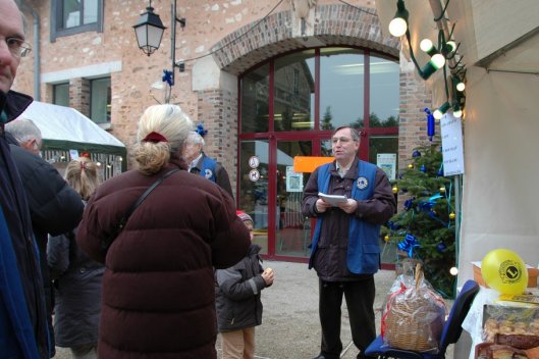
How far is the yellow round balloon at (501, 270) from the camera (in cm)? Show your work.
Edge pixels: (504, 248), (504, 299)
Actual span ≈ 30.3 cm
Apparent span = 299 - 248 = 51 px
Focal length ≈ 460 px
Distance = focal length × actual span / apparent span = 460 × 30.3 / 51 = 273.3 cm
